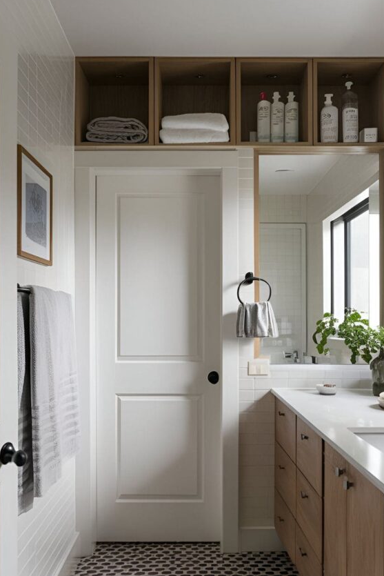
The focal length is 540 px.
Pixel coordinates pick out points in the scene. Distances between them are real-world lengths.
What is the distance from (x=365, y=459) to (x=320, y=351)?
1455 millimetres

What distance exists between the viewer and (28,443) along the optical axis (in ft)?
6.24

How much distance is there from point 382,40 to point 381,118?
397 mm

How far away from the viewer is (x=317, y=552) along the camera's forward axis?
76.0 inches

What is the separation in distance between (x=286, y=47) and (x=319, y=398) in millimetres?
1769

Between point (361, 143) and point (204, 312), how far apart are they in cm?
125

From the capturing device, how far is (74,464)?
2851 millimetres

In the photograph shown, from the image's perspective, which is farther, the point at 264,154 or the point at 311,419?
the point at 264,154

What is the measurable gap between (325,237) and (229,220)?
0.55m

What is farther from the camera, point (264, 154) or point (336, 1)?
point (264, 154)

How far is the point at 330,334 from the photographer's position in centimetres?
289

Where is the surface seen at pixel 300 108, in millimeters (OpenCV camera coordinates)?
(613, -1013, 3109)

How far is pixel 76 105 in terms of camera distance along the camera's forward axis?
116 inches

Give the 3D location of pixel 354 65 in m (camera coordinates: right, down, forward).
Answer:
(0.86, -1.18, 2.93)

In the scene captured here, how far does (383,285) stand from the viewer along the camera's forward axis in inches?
115

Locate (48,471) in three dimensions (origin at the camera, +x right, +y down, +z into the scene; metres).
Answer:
(-0.51, 0.66, 1.94)

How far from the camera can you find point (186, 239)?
3.06 meters

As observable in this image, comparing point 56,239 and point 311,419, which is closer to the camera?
point 311,419

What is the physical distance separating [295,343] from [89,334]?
1108 millimetres

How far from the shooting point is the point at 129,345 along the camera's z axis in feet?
9.97

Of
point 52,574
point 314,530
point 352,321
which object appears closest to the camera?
point 314,530

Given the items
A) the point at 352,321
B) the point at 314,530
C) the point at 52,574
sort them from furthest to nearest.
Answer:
the point at 352,321, the point at 52,574, the point at 314,530

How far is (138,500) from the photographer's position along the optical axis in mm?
3002
